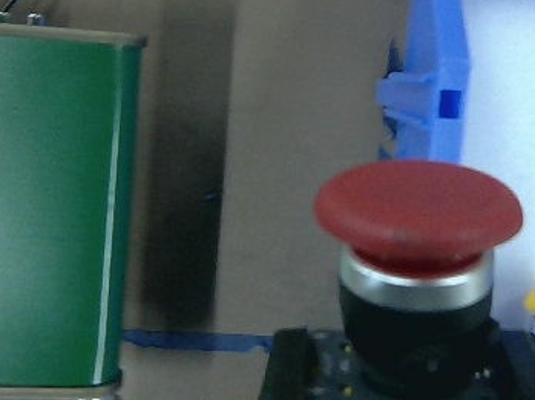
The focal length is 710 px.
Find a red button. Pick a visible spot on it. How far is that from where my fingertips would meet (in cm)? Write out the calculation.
Where the fingertips would meet: at (401, 376), depth: about 16.0 cm
Red button: at (417, 218), depth: about 12.9 cm
Forward = object depth - fingertip depth = 12.9 - 16.0 = -3.1 cm
Right of the fingertips: about 0.1 cm
Down from the fingertips: about -4.0 cm
Total distance = sqrt(forward^2 + right^2 + down^2) = sqrt((-3.1)^2 + 0.1^2 + (-4.0)^2) = 5.1 cm
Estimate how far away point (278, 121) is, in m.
0.38
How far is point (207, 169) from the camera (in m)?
0.38
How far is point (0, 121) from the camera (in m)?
0.30
